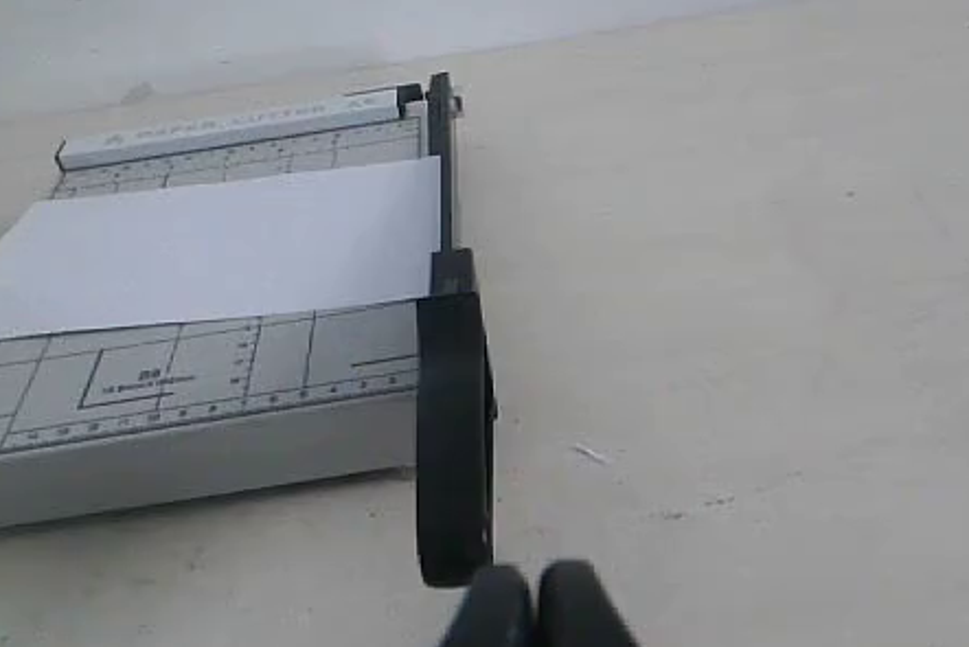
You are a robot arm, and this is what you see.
Query: can you tell me if the paper at (202,251) is down or up from the blade handle in the picture?
Result: Up.
Query: I need the blade handle at the paper at (202,251). Do I move it left or right in the picture?
Result: Left.
Query: To end up at the blade handle, does the paper at (202,251) have to move farther from the camera or closer to it?
Result: Closer.
Query: In which horizontal direction in the image should the gripper be moved to line up with the trimmer board at (150,400)?
Result: Left.
Query: The trimmer board at (150,400) doesn't move. Which direction in the frame, up or down, does the paper at (202,251) have to travel to reach it?
Result: Down.
Query: Determine whether a 18 centimeters forward translation of the gripper leaves the fingertips short of the point level with the trimmer board at (150,400). (yes/no)
Result: Yes.
